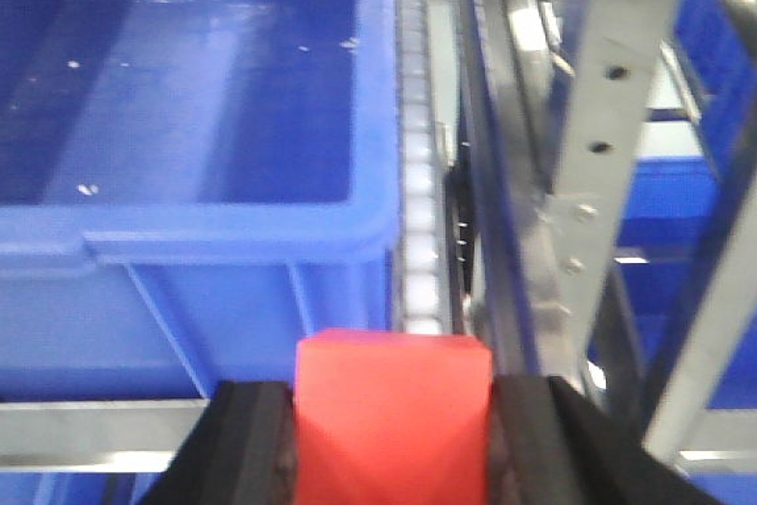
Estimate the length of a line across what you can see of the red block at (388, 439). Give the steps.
Real span: about 3.2 cm
Edges: (297, 436), (486, 443)
Span in pixels = sqrt((486 - 297)^2 + (443 - 436)^2) = 189 px
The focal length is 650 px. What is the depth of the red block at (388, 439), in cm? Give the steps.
Distance = focal length * real span / span in pixels = 650 * 3.2 / 189 = 11.0 cm
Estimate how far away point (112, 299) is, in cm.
31.1
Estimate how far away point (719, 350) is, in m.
0.48
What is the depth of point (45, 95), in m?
0.58
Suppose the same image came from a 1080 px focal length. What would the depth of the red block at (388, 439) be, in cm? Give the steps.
Distance = focal length * real span / span in pixels = 1080 * 3.2 / 189 = 18.3 cm
